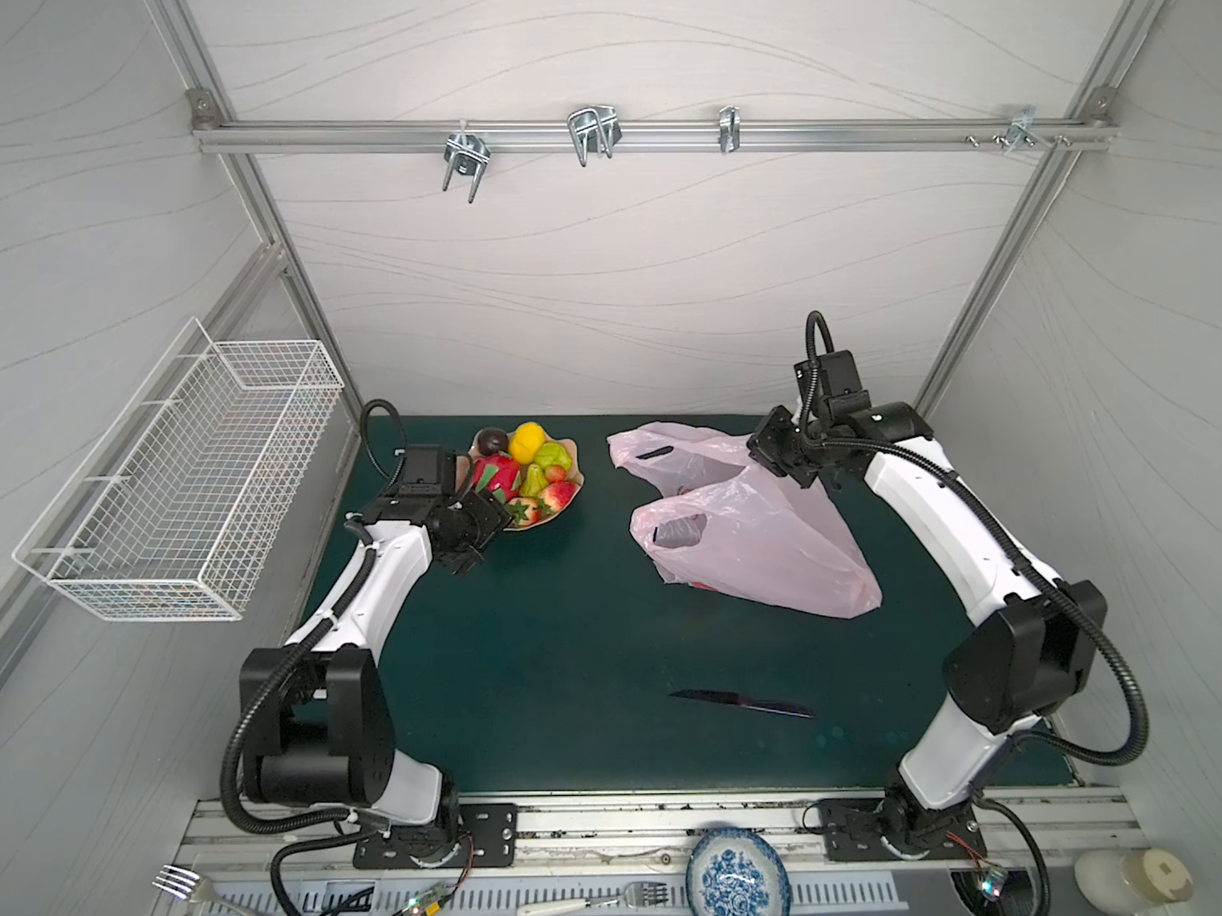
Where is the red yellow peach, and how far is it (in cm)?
(562, 491), 103.0 cm
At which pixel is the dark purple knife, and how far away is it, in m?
(752, 703), 0.869 m
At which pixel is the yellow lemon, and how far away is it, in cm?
(528, 439), 109.6 cm
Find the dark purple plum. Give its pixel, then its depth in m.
(492, 441), 1.091 m
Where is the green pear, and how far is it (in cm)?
(533, 485), 104.4 cm
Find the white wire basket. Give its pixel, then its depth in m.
(241, 422), 0.789 m
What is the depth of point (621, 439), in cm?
90.9
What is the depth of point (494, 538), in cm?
80.9
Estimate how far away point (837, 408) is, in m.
0.65
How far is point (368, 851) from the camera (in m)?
0.74
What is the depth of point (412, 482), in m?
0.69
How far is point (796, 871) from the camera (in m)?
0.73
